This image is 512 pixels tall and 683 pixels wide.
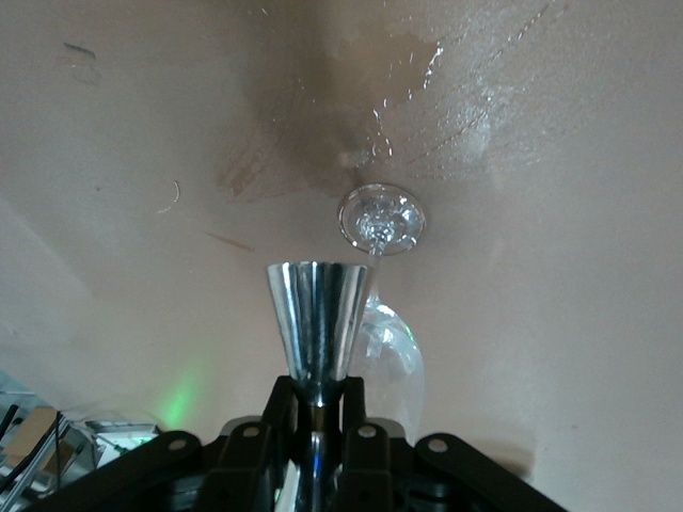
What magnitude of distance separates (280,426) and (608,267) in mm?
305

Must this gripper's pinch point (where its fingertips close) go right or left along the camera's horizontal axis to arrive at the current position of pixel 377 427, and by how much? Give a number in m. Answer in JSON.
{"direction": "right", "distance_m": 0.020}

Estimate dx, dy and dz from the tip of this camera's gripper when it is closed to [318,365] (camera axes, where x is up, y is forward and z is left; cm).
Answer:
(2.8, -2.8, -0.2)

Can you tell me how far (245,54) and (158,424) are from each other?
664mm

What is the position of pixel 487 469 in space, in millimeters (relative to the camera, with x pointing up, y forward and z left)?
(-51, 100, -35)

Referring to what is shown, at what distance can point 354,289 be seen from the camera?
0.139 meters

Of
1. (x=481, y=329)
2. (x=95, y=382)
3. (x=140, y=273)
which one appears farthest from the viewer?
(x=95, y=382)

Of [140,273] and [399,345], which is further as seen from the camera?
[140,273]

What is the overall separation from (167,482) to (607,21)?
0.915 ft

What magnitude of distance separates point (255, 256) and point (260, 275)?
0.026m

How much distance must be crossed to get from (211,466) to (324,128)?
22.6cm

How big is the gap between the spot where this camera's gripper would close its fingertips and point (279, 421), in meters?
0.040

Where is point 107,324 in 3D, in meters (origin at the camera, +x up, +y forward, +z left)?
(-0.079, 0.507, 0.293)

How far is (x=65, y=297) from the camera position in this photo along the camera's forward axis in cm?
47.8

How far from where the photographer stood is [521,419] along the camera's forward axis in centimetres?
50.4

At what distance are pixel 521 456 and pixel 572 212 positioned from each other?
0.418 metres

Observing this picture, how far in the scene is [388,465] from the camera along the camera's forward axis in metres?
0.100

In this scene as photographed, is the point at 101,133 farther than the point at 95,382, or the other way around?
the point at 95,382

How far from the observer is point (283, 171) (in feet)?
1.019

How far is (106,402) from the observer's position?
68.1cm

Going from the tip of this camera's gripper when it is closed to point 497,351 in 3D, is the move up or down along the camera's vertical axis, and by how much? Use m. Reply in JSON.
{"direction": "down", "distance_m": 0.030}

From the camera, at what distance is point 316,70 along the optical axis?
0.840 feet

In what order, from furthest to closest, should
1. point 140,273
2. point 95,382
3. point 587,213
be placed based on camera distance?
1. point 95,382
2. point 140,273
3. point 587,213

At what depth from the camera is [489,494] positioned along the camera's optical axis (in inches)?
3.59

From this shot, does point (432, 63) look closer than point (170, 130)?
Yes

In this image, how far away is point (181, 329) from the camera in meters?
0.485

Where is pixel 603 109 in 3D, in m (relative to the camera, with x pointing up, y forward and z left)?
(0.090, 0.244, -0.154)
